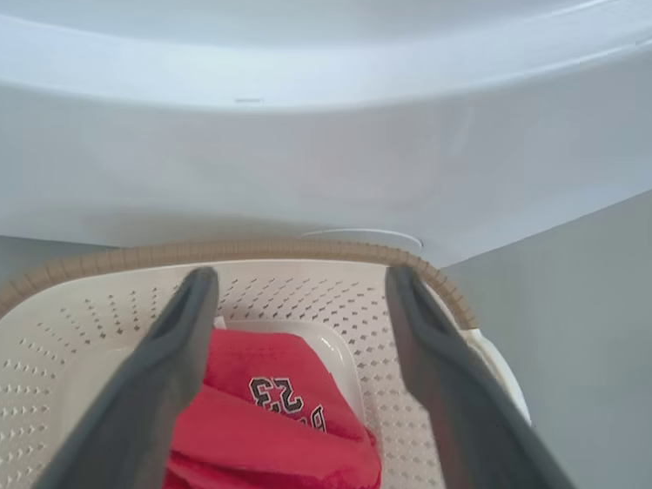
### the spot at pixel <191, 83> or the spot at pixel <444, 6> nearer to camera
the spot at pixel <444, 6>

### Which one is less deep in the scene, the spot at pixel <68, 171> or the spot at pixel <48, 13>?
the spot at pixel <48, 13>

### depth from camera for the spot at pixel <409, 97>
15.4 centimetres

